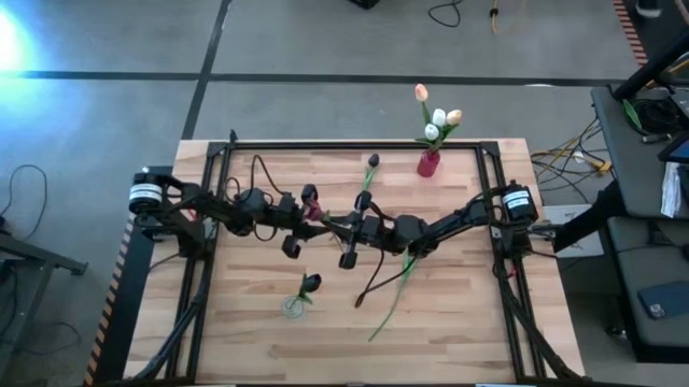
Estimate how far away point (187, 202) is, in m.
0.715
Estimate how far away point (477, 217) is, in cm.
70.5
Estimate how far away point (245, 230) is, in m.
0.869
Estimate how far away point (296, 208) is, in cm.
85.2
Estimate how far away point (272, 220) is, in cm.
85.8
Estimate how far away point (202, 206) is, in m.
0.749
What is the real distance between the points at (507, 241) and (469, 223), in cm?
25.6
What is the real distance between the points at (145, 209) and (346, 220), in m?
0.417
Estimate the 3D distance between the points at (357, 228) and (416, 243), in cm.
14.0
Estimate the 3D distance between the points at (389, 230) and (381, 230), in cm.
2.2
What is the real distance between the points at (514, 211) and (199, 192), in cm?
65.8
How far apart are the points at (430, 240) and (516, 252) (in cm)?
28.4
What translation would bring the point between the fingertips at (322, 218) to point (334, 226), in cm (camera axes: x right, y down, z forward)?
2.8, 1.7, -0.7
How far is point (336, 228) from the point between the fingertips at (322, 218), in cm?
4.1
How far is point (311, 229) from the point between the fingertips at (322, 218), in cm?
4.6
